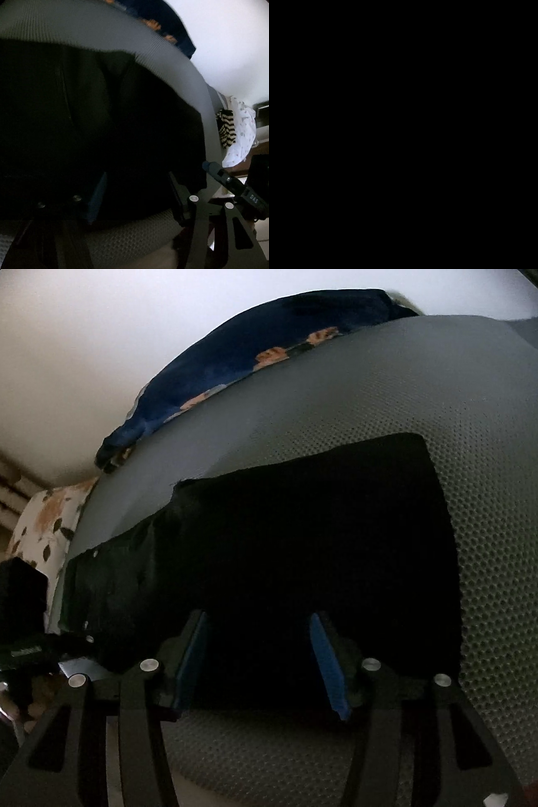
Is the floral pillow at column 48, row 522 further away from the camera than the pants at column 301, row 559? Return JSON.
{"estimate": true}

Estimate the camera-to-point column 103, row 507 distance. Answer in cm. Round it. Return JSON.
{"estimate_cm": 54}

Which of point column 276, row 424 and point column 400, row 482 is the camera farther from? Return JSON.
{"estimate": "point column 276, row 424"}

